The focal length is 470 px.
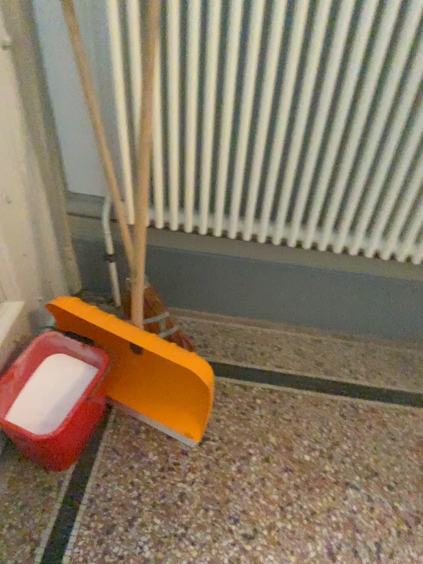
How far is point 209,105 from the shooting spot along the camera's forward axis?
117 cm

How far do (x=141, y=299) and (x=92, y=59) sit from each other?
65 cm

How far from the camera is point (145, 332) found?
1.30m

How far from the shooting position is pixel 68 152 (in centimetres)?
145

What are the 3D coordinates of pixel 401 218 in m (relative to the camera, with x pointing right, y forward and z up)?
(0.52, 1.28, 0.16)

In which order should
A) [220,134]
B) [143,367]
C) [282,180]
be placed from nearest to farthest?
[220,134]
[282,180]
[143,367]

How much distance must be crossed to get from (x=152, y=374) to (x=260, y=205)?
611 millimetres

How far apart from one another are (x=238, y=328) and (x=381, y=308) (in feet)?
1.68

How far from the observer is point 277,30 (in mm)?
1038

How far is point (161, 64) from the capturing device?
3.98ft

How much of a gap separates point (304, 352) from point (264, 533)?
62cm

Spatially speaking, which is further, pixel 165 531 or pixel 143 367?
pixel 143 367

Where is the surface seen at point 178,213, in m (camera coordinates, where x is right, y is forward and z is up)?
(-0.10, 1.40, 0.19)

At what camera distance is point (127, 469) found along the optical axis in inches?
53.0

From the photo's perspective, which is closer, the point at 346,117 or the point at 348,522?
the point at 346,117

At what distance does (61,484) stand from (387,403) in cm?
104

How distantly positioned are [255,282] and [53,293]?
697mm

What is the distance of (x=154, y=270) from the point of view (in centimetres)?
168

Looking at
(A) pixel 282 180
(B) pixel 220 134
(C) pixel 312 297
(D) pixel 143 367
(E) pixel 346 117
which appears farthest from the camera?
(C) pixel 312 297

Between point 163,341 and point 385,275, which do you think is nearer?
point 163,341

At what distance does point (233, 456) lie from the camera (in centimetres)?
139

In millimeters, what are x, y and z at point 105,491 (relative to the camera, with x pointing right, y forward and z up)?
(-291, 1298, -599)

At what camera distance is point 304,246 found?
1454 mm
